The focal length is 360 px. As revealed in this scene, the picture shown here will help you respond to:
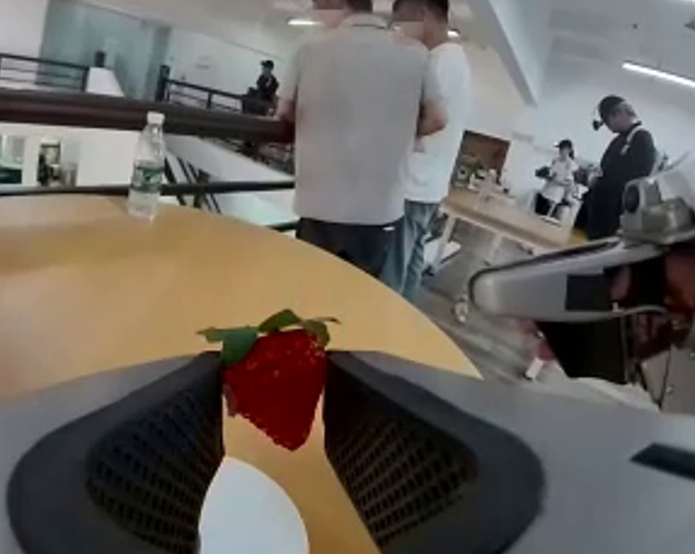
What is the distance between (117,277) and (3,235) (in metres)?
0.222

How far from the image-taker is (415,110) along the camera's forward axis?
1.067m

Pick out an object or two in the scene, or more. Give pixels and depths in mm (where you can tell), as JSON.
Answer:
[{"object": "plate", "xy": [250, 552]}, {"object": "strawberry", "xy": [274, 383], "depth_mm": 115}]

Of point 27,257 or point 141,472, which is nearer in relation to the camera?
point 141,472

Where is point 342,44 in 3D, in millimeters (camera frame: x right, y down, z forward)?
(9, -678, 939)

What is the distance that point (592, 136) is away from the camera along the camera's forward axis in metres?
5.137

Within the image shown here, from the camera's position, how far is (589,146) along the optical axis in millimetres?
5191

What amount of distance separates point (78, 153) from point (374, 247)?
208.18 inches

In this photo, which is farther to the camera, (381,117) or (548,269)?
(381,117)

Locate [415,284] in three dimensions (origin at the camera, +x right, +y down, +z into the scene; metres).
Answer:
(0.350, 0.042, 1.955)

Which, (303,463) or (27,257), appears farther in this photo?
(27,257)

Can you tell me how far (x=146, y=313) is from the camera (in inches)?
17.63

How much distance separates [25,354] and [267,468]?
0.897ft

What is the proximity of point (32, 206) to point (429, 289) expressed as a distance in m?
2.618

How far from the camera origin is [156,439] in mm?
78

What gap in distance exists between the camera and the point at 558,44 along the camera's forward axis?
4913 mm

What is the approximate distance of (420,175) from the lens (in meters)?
1.539

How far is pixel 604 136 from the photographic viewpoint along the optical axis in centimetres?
503.7
